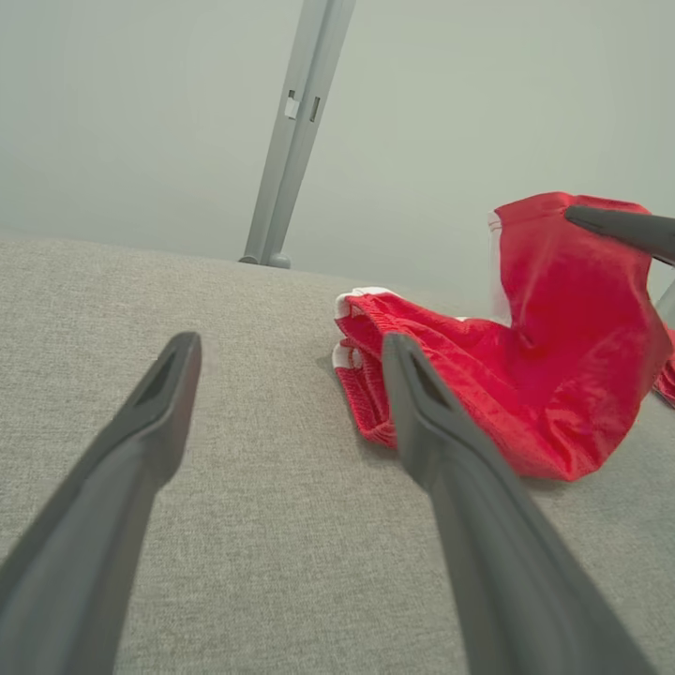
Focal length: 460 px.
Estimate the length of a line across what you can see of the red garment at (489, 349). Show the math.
Physical size ≈ 19.2 cm
Edges: (340, 379), (658, 317)
Size in pixels = √((658 - 340)² + (379 - 317)²) = 324 px
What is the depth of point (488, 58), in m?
0.698
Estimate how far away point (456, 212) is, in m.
0.840
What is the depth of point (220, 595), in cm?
18.2
